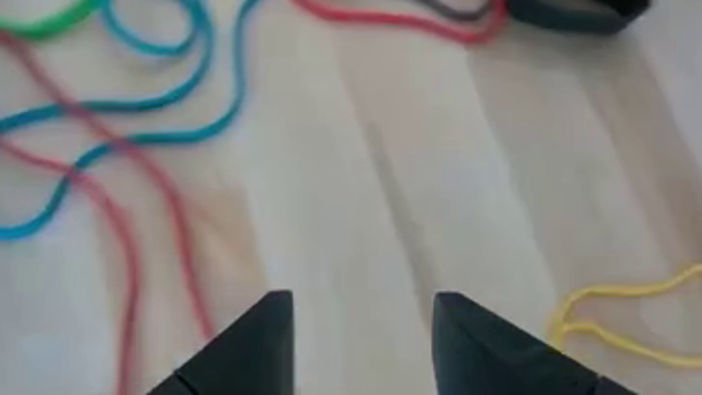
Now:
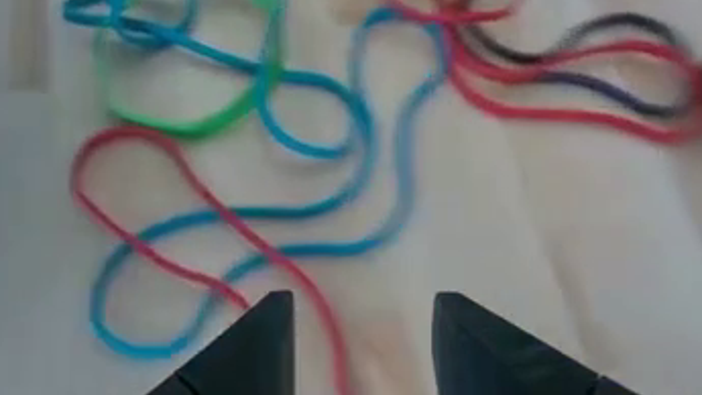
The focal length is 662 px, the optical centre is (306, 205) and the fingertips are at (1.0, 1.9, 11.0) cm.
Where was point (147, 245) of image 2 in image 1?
out of view
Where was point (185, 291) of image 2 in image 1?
[37, 177]
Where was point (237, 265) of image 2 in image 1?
[85, 153]
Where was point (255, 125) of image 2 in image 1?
[98, 25]
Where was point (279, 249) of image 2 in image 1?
[125, 138]
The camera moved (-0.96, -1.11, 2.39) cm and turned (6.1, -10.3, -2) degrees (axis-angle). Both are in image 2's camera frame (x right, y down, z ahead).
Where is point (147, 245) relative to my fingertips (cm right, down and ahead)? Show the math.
Same point in image 1: out of view, so can't triangulate
Estimated depth ≈ 17.2 cm
Right of the camera = (x - centre x) × depth / focal length = (147 - 306) × 17.2 / 662 = -4.1 cm
Down from the camera = (y - centre y) × depth / focal length = (245 - 205) × 17.2 / 662 = 1.0 cm
From the fingertips = (right, down, depth) - fingertips = (-4.1, 1.0, 17.2) - (1.0, 1.9, 11.0) = (-5.1, -0.9, 6.2) cm
Would closing now pinch that exact spot? no
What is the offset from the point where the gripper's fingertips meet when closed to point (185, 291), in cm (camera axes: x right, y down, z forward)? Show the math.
Same point in image 1: (37, 177)
Lens distortion: small
With the camera's turn undone = (37, 177) rotated by (-6.1, 10.3, 2) degrees = (167, 240)
Disparity in y = 240 - 291 = -51 px
Pixels from centre = 240 - 205 = 35 px
Depth = (focal length × move down - pixels from centre × move ahead) / disparity = (662 × (-1.11) - 35 × 2.39) / (-51) = (-734.82 - 83.65) / (-51) = -818.47 / (-51) = 16.0 cm
Right of the camera = (x - centre x) × depth / focal length = (185 - 306) × 16.0 / 662 = -2.9 cm
Down from the camera = (y - centre y) × depth / focal length = (291 - 205) × 16.0 / 662 = 2.1 cm
From the fingertips = (right, down, depth) - fingertips = (-2.9, 2.1, 16.0) - (1.0, 1.9, 11.0) = (-3.9, 0.2, 5.0) cm
Would closing now pinch that exact spot? no
